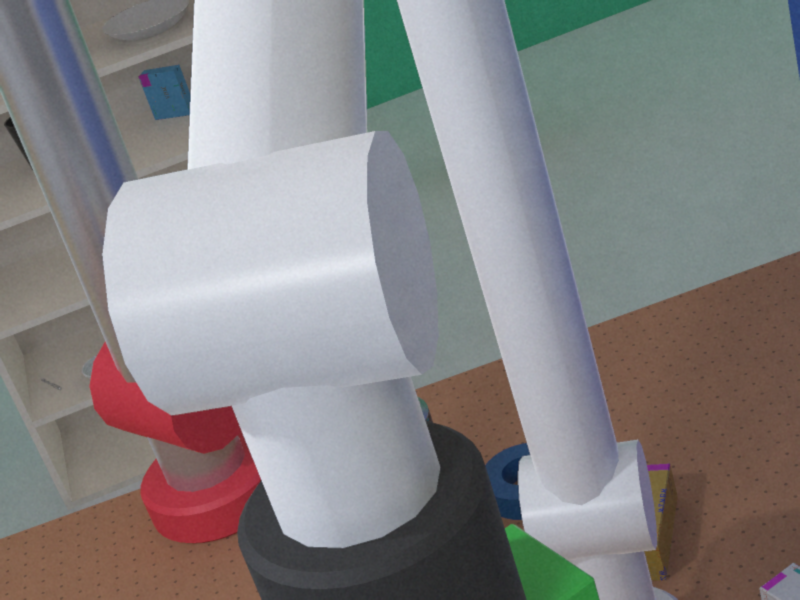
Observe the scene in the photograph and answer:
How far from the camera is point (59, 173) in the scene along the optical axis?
98.9cm

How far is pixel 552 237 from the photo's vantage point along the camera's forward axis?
726mm

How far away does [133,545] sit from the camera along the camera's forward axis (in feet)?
3.75

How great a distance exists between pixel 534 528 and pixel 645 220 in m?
2.47

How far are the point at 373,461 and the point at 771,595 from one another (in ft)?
1.60

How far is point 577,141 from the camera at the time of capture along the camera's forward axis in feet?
11.94

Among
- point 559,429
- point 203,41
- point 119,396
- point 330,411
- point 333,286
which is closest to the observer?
point 333,286

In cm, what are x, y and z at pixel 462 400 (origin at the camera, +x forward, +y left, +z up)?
(118.8, -5.0, -8.1)

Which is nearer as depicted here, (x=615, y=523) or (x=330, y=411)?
(x=330, y=411)

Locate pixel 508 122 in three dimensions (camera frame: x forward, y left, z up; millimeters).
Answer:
(688, -50, 82)

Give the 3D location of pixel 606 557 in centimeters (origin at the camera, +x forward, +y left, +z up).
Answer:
(82.2, -11.5, -14.3)

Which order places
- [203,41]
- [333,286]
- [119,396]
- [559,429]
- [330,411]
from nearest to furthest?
[333,286]
[330,411]
[203,41]
[559,429]
[119,396]

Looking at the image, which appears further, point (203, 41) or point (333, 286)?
point (203, 41)

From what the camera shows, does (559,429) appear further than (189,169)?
Yes

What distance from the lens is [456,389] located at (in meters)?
1.20

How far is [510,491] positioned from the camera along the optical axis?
41.03 inches

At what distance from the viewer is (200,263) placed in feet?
1.13

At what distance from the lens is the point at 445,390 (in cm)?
120.6

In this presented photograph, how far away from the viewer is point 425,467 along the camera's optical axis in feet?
1.28

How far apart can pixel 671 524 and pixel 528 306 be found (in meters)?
0.31

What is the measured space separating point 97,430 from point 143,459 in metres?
0.19

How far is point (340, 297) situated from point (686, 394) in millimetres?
811

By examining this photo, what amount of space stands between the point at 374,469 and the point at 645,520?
17.65 inches
